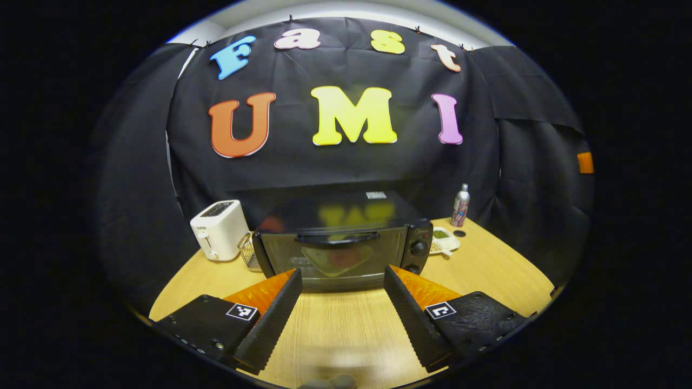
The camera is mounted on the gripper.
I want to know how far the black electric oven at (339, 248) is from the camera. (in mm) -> The distance between the lens and the black electric oven at (339, 248) is 270mm.
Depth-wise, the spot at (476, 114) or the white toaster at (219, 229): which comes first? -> In this photo, of the spot at (476, 114) and the white toaster at (219, 229), the one closer to the camera is the white toaster at (219, 229).
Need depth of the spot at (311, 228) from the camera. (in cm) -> The spot at (311, 228) has a depth from the camera of 27.6cm.
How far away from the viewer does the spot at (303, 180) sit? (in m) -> The estimated depth of the spot at (303, 180) from the camera is 0.632m.
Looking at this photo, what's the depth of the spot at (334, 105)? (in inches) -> Along the camera's viewing axis, the spot at (334, 105) is 22.7in out.
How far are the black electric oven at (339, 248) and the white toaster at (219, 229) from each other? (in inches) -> A string stretched from the black electric oven at (339, 248) to the white toaster at (219, 229) would measure 13.5in.
